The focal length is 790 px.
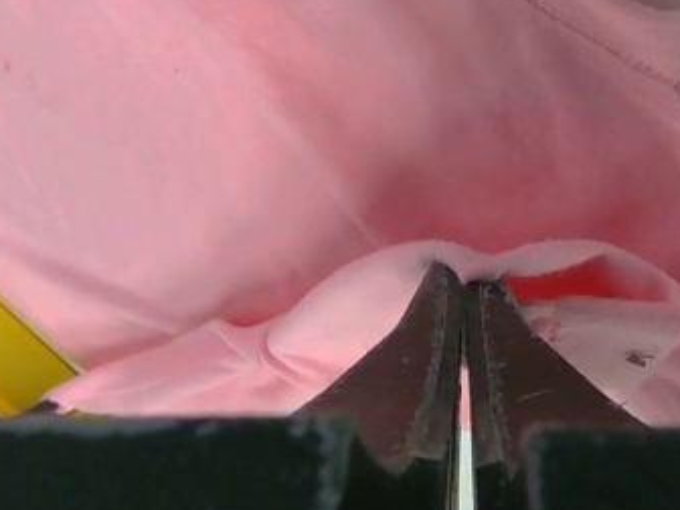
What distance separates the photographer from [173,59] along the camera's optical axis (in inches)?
10.82

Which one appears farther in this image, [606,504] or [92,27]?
[92,27]

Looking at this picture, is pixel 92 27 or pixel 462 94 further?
pixel 92 27

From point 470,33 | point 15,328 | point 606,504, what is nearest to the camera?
point 606,504

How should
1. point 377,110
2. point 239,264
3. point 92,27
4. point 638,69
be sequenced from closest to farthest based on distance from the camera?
1. point 638,69
2. point 377,110
3. point 92,27
4. point 239,264

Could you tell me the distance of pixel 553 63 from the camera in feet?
0.59

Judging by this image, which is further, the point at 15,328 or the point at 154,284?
the point at 15,328

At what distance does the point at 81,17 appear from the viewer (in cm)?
29.2

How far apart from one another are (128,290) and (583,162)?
309 mm

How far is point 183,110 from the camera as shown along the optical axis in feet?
0.96

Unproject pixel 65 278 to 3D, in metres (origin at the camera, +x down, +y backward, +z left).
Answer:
(0.011, -0.492, 0.156)

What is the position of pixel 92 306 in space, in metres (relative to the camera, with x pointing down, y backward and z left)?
(0.028, -0.496, 0.142)

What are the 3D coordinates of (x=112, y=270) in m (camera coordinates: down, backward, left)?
(0.006, -0.444, 0.118)

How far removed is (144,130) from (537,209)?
0.17 metres

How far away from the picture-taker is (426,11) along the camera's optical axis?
0.632 feet

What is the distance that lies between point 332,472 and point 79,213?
40.9 cm

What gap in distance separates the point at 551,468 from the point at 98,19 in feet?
0.93

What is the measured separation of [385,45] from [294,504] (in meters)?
0.19

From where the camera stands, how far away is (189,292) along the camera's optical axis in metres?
0.41

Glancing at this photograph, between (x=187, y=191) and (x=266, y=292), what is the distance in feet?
0.18

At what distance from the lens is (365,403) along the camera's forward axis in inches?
3.34

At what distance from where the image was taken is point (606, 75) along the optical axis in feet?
0.56

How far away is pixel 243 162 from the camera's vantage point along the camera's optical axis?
0.963ft
